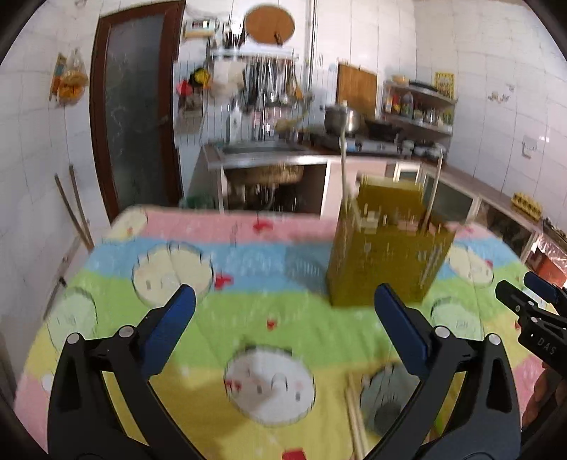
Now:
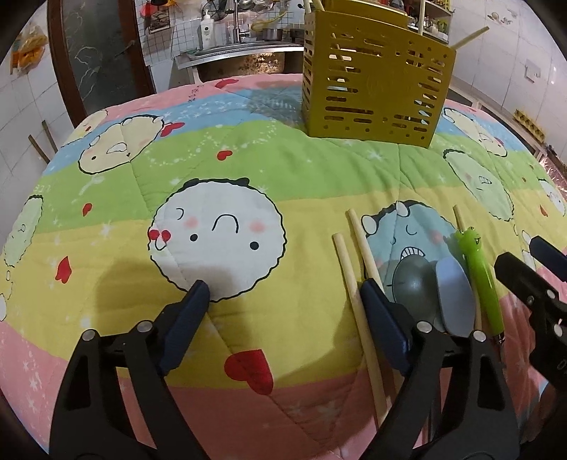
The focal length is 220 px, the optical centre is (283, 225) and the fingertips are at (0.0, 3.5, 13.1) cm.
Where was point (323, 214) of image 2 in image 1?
[338, 376]
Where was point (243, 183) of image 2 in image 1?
[288, 353]
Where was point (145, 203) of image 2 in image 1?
[215, 356]
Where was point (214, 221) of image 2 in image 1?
[271, 379]
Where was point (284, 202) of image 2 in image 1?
[315, 369]
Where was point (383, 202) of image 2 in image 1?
[377, 365]
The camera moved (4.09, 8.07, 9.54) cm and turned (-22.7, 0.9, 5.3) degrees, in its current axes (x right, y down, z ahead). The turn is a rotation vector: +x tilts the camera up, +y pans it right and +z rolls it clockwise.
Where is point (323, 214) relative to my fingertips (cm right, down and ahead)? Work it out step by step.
Same point in image 1: (338, 376)
Lens distortion: too large to triangulate
Depth ≈ 14.5 cm
Right of the camera = (x - centre x) × depth / focal length = (323 - 283) × 14.5 / 220 = 2.6 cm
Down from the camera = (y - centre y) × depth / focal length = (214 - 225) × 14.5 / 220 = -0.7 cm
Offset = (right, down, depth) - fingertips = (2.6, -0.7, 14.5) - (0.0, 3.5, 13.1) = (2.6, -4.2, 1.4) cm
Would closing now pinch that exact spot? no
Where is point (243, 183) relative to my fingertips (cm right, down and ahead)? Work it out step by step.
Same point in image 1: (288, 353)
Lens distortion: too large to triangulate
Depth ≈ 16.1 cm
Right of the camera = (x - centre x) × depth / focal length = (243 - 283) × 16.1 / 220 = -2.9 cm
Down from the camera = (y - centre y) × depth / focal length = (183 - 225) × 16.1 / 220 = -3.1 cm
Offset = (right, down, depth) - fingertips = (-2.9, -3.1, 16.1) - (0.0, 3.5, 13.1) = (-2.9, -6.6, 3.0) cm
Would closing now pinch that exact spot? no
